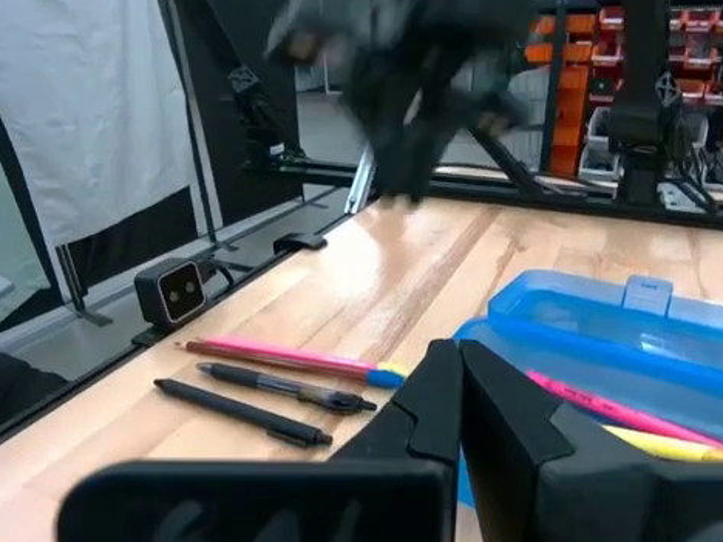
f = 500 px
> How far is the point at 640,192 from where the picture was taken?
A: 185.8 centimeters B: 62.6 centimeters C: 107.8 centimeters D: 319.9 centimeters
B
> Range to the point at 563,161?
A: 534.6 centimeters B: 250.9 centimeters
B
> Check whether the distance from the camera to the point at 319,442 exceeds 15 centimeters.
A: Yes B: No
A
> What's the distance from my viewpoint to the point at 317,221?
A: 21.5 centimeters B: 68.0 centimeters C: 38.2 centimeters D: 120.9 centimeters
B
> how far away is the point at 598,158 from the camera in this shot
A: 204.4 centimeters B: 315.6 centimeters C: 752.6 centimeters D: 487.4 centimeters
A
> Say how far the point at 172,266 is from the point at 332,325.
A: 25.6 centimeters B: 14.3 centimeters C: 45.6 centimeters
B
